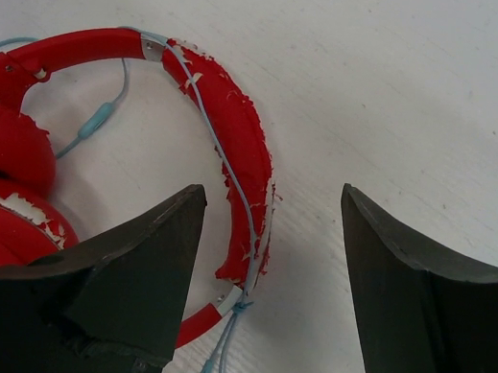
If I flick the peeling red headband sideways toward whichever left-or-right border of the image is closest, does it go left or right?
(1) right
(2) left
(2) left
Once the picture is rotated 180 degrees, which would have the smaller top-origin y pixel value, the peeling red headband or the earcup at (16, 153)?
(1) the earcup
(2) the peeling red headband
(1) the earcup
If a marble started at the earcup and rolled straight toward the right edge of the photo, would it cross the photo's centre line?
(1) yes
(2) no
(1) yes
